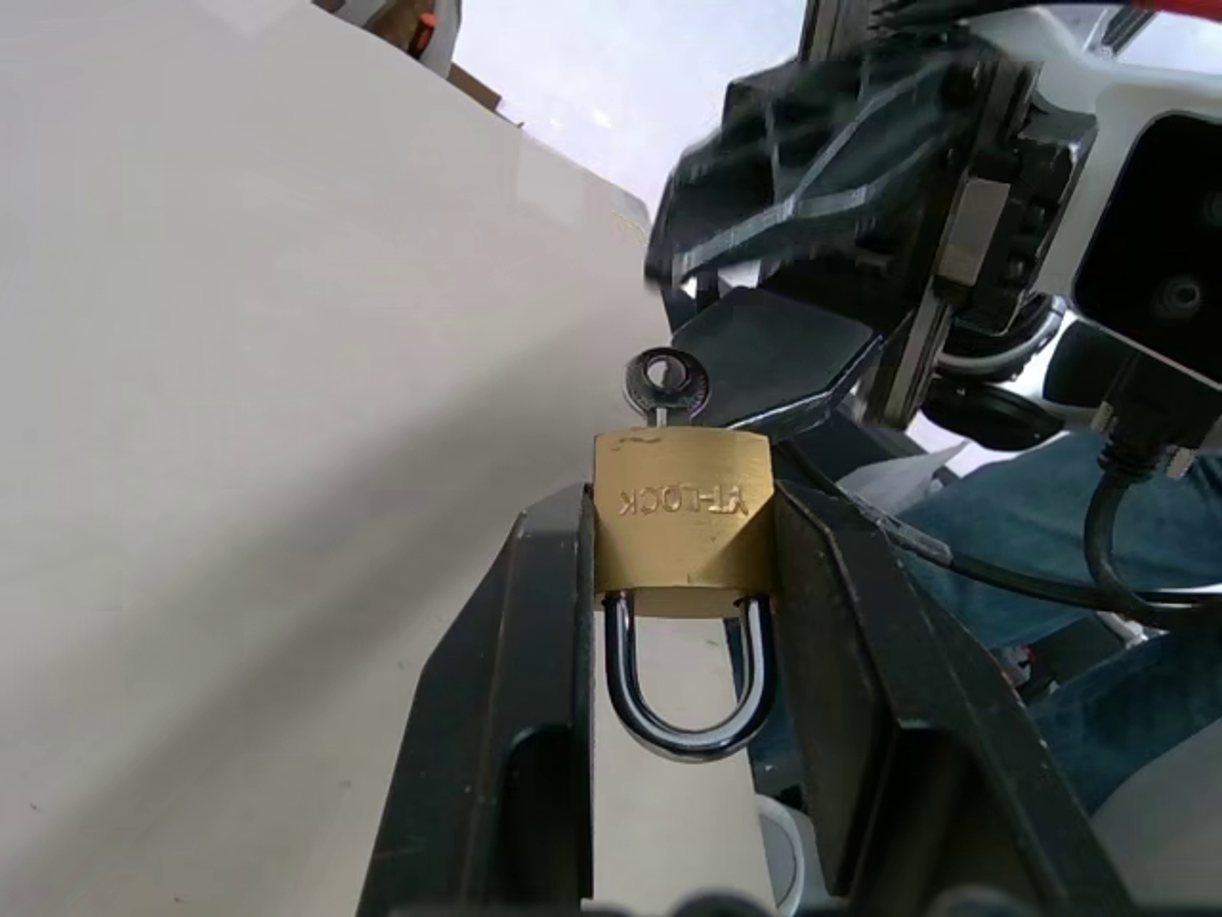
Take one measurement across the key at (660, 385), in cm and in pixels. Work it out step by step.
Physical size ≈ 1.3 cm
Opposite edges: (625, 385), (709, 385)
Apparent size = 709 − 625 = 84 px
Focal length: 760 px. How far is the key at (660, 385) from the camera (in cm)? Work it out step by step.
Depth = focal length × physical size ÷ apparent size = 760 × 1.3 ÷ 84 = 11.8 cm
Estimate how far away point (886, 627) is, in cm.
6.8
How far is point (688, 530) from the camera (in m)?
0.096
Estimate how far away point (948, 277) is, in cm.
13.8
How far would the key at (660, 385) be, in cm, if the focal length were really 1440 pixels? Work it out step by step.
Depth = focal length × physical size ÷ apparent size = 1440 × 1.3 ÷ 84 = 22.3 cm
